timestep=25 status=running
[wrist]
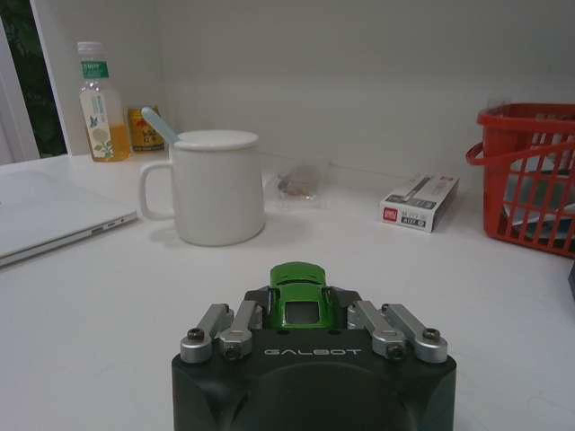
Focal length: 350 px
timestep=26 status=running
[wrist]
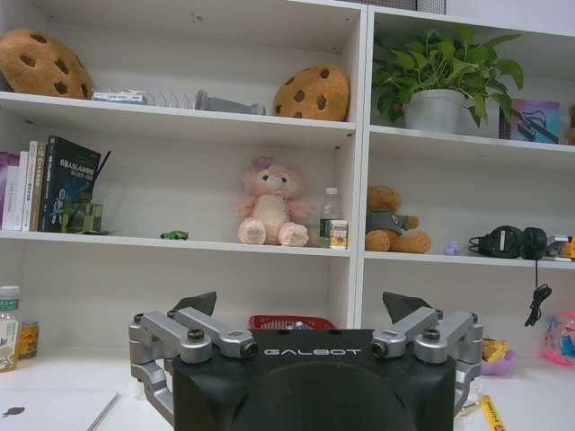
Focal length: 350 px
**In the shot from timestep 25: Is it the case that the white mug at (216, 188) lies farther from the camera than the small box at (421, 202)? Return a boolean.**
false

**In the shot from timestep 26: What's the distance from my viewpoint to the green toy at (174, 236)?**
I'd estimate 96.8 cm.

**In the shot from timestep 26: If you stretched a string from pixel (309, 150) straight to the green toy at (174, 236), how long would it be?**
That's roughly 52.3 cm.

